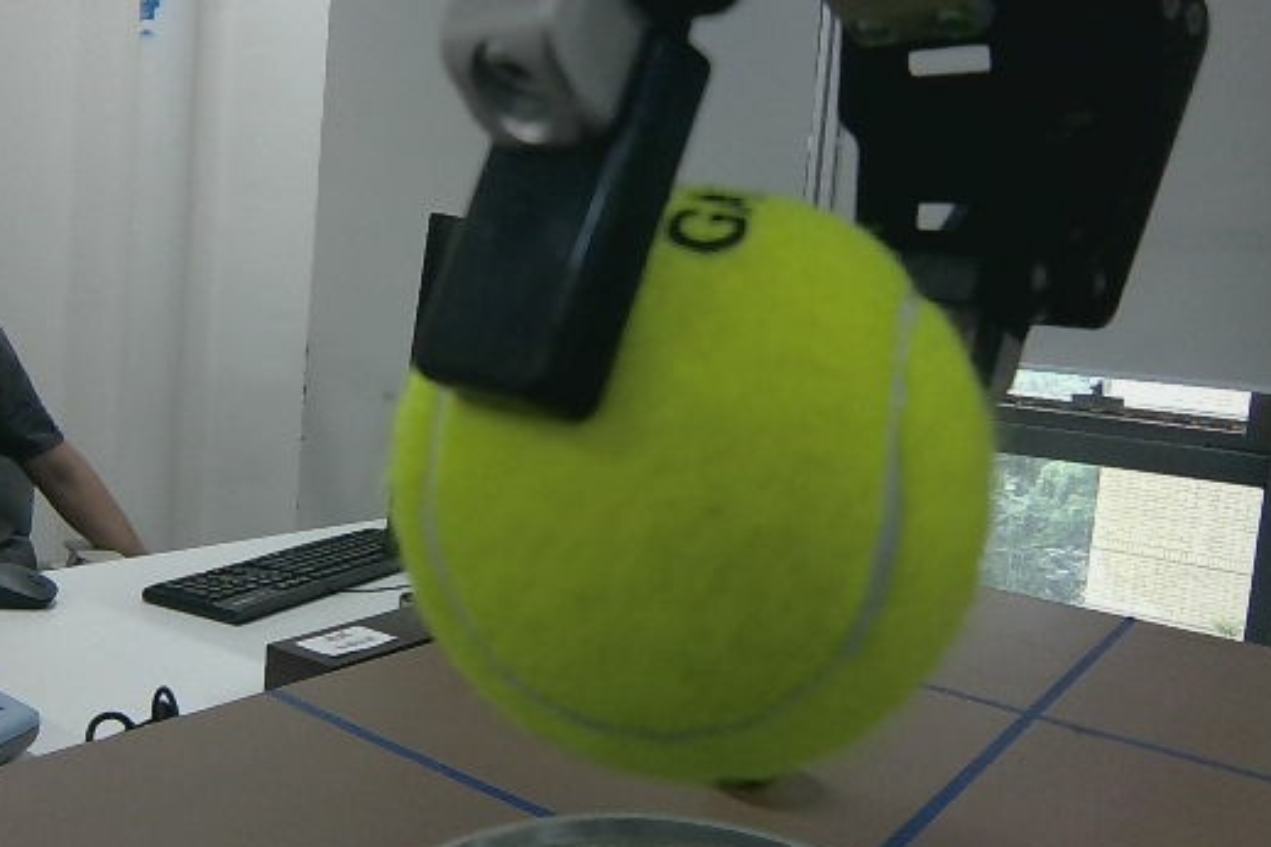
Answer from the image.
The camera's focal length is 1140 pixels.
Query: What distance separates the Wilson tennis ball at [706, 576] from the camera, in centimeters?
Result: 12.4 cm
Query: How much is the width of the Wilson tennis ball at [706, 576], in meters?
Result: 0.070 m
